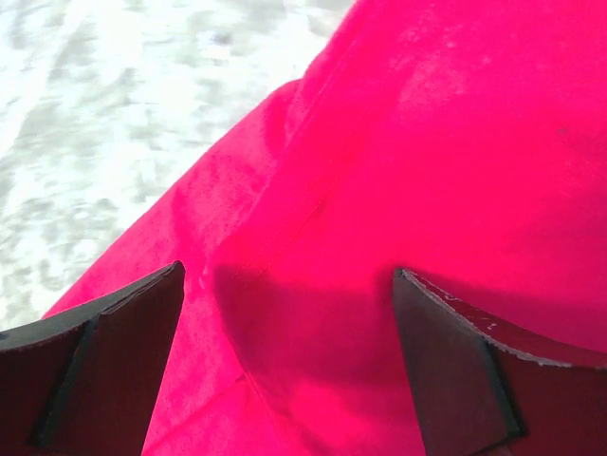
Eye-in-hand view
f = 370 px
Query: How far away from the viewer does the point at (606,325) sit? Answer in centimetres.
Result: 12.1 centimeters
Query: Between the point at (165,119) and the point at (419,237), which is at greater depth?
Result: the point at (165,119)
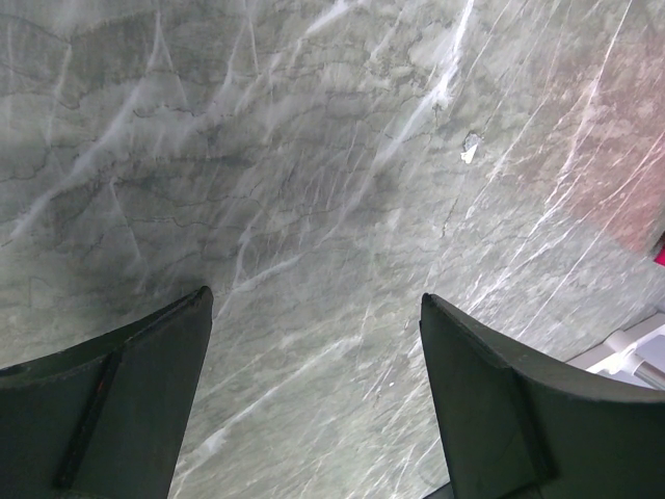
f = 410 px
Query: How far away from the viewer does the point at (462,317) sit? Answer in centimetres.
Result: 11.6 centimeters
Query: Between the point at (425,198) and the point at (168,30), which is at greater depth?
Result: the point at (425,198)
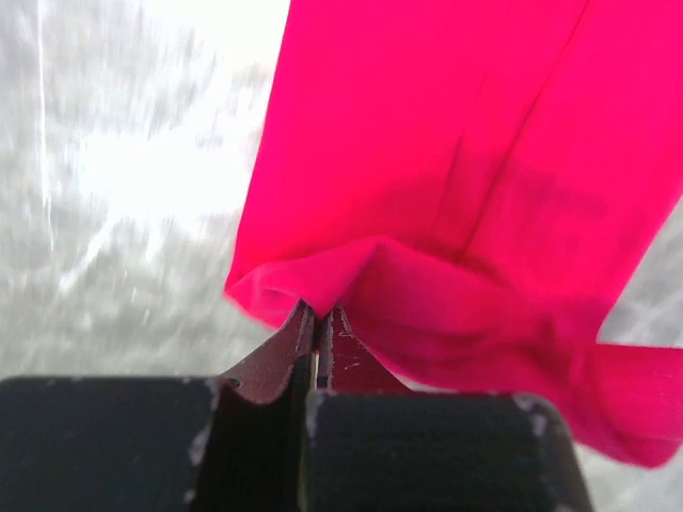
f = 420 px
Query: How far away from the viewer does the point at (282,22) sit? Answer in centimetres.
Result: 19.2 centimeters
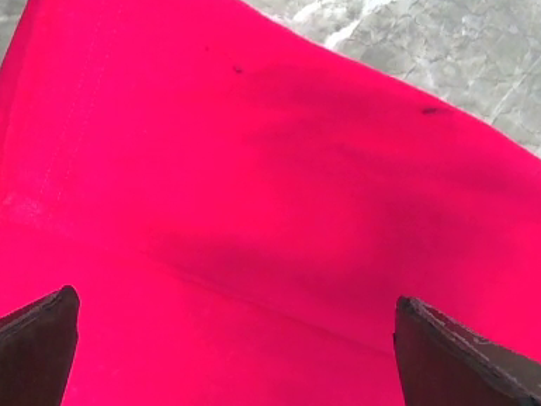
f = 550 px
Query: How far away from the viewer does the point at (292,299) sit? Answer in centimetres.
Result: 23.0 centimeters
